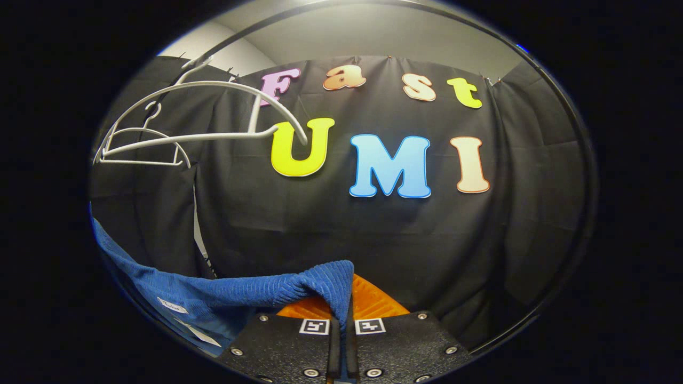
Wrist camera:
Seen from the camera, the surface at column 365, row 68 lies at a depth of 67.1 cm.
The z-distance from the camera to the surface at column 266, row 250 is 66.7 cm.
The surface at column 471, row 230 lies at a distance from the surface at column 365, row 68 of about 105.0 cm.
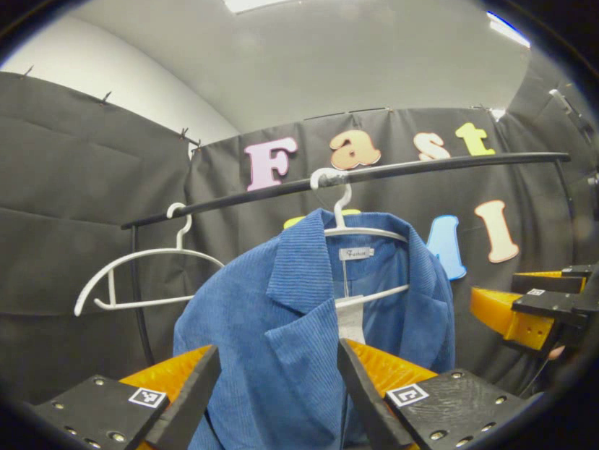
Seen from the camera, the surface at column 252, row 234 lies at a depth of 99.3 cm.
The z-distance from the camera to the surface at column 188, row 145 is 131.9 cm.
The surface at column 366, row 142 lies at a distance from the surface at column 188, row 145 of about 110.2 cm.
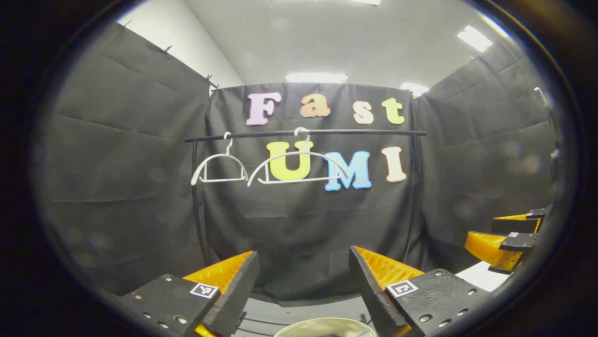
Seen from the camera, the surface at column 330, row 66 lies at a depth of 226.2 cm.
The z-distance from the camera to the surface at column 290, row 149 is 120.3 cm.
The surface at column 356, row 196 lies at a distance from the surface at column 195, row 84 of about 163.5 cm.
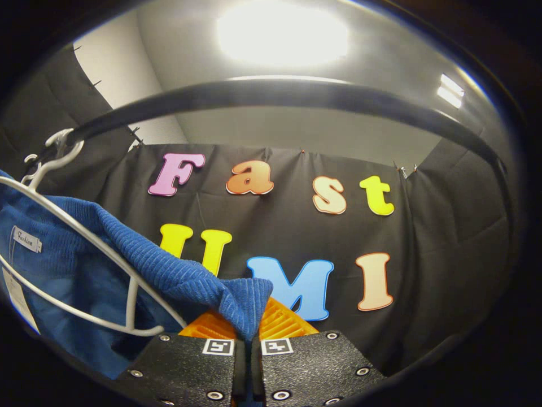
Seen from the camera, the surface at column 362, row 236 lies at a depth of 71.3 cm.
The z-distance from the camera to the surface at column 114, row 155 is 77.2 cm.
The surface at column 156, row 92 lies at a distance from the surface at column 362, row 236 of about 246.9 cm.
